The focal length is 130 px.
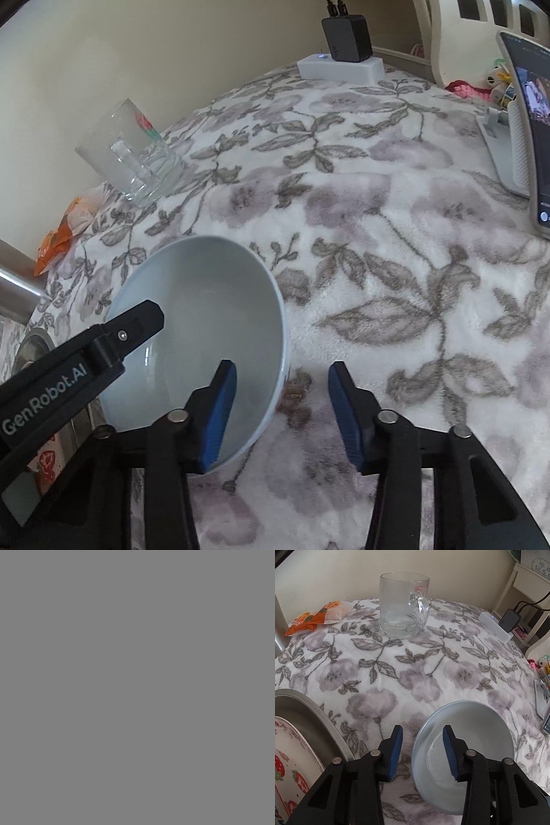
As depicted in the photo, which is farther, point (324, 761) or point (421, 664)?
point (421, 664)

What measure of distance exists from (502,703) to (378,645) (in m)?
0.239

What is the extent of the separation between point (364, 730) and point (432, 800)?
0.366 ft

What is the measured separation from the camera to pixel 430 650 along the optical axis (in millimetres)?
221

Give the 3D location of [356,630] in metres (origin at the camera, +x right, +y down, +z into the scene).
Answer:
(-0.116, -0.118, 0.229)

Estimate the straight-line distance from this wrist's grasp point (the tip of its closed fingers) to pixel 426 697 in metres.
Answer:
0.058

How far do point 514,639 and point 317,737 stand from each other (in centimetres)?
53.7

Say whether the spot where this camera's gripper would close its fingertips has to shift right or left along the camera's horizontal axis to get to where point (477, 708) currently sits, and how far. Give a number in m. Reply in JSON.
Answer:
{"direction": "right", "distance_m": 0.060}

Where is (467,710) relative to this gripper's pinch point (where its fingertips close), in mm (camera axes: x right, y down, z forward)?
(48, -19, -2)

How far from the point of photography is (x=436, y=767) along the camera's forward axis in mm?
133

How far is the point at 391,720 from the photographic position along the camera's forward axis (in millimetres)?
157

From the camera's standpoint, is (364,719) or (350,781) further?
(364,719)

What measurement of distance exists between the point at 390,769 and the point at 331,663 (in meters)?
0.199

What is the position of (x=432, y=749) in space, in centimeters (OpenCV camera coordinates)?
(2.4, 7.5, 14.3)

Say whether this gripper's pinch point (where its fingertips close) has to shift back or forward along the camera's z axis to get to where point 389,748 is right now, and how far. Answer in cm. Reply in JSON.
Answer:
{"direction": "back", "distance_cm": 4.5}

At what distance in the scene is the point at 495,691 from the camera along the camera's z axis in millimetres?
194

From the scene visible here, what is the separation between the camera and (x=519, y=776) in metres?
0.042

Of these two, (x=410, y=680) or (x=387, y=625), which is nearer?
(x=410, y=680)

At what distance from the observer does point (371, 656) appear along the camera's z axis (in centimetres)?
20.1

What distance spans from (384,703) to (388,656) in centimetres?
8.1

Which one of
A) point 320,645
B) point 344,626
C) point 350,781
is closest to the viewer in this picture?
point 350,781

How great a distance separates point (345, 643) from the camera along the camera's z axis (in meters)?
0.210

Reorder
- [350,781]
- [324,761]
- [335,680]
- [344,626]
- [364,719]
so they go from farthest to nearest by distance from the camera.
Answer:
1. [344,626]
2. [335,680]
3. [364,719]
4. [324,761]
5. [350,781]

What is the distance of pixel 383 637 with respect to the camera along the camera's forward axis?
227 mm

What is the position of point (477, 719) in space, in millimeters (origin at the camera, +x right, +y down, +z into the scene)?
(72, 34, 127)

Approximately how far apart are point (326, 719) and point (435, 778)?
5.27 inches

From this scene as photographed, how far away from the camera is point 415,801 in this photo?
10.9 centimetres
